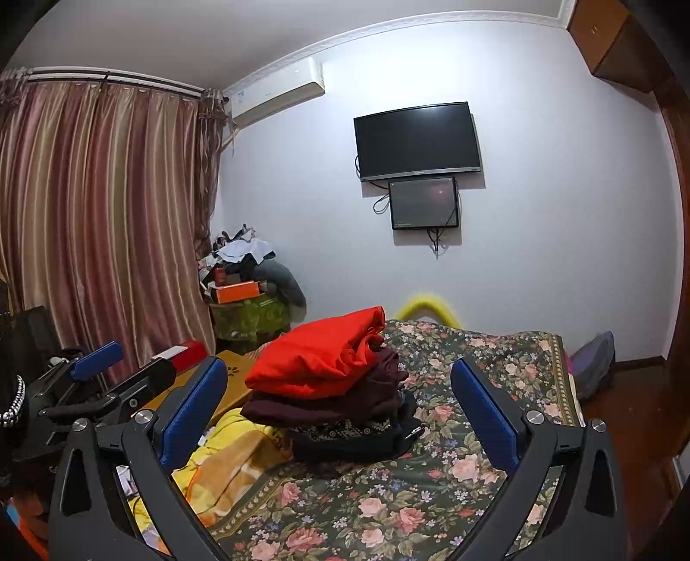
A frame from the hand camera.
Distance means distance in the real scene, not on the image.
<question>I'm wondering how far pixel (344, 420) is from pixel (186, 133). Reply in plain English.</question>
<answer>Somewhere around 7.4 feet.</answer>
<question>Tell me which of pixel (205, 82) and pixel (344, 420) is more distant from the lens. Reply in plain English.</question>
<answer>Farther: pixel (205, 82)</answer>
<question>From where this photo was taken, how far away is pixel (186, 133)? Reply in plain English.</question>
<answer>5.3 feet, roughly.</answer>
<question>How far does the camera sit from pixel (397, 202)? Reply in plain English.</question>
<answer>That's 4.7 feet.</answer>
